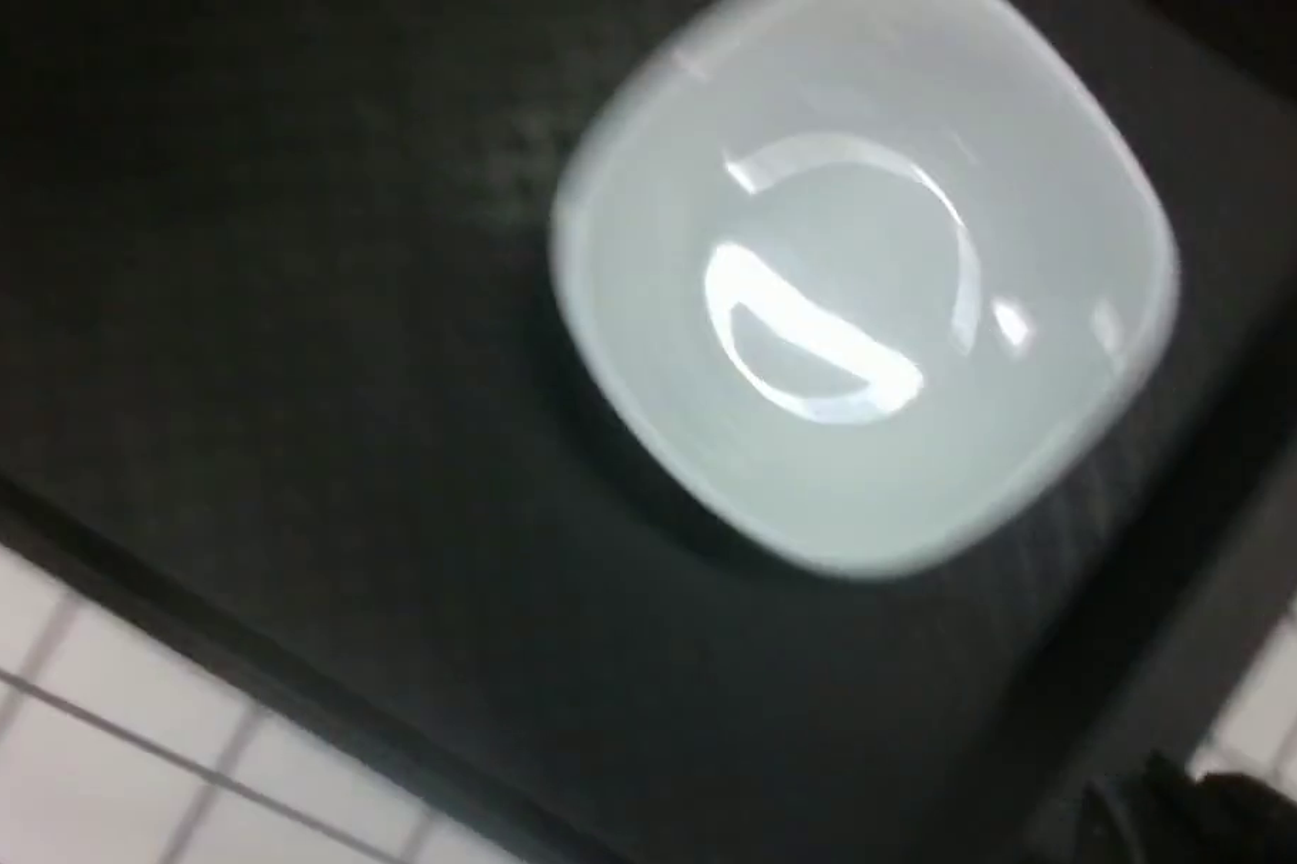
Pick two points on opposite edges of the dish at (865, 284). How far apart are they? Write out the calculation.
True span: about 13.6 cm
Opposite edges: (650, 454), (1072, 72)
Span in pixels = sqrt((1072 - 650)^2 + (454 - 72)^2) = 569 px
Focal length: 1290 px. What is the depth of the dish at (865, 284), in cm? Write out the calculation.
Depth = focal length * true span / span in pixels = 1290 * 13.6 / 569 = 30.8 cm
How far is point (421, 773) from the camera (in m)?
0.314
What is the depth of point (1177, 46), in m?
0.339
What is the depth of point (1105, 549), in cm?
34.2
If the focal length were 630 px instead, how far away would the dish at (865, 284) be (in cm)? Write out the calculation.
Depth = focal length * true span / span in pixels = 630 * 13.6 / 569 = 15.1 cm
